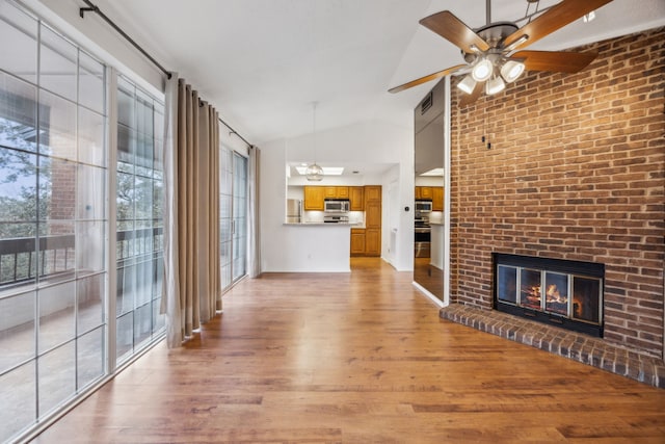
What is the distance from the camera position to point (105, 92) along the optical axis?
2.12 meters

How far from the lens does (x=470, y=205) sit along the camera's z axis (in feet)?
11.9

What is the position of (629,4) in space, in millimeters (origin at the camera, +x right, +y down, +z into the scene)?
(2331, -1706, 2311)

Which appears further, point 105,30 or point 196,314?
point 196,314

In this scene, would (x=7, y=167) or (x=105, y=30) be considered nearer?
(x=7, y=167)

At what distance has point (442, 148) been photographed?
3934mm

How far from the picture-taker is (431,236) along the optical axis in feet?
14.3

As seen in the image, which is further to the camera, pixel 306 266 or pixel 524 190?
pixel 306 266

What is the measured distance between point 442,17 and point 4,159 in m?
2.32

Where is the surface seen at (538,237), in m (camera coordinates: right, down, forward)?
(2.15, 0.16, 3.07)

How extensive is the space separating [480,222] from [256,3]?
315cm

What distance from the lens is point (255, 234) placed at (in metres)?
5.63

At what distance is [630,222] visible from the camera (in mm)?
2547

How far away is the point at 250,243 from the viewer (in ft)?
18.3

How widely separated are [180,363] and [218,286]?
1261 mm

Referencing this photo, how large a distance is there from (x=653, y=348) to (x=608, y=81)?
7.62ft

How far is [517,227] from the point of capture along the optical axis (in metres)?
3.22

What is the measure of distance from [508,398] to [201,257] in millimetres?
3016

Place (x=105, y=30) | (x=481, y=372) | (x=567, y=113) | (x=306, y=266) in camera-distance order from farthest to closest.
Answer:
(x=306, y=266), (x=567, y=113), (x=481, y=372), (x=105, y=30)

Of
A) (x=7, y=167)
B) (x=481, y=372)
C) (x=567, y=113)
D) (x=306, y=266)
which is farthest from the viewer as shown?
(x=306, y=266)

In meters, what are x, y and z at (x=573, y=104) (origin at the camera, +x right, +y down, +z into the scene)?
(2.32, -1.13, 2.84)

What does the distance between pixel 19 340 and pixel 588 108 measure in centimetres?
455

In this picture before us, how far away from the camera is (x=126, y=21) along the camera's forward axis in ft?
6.54
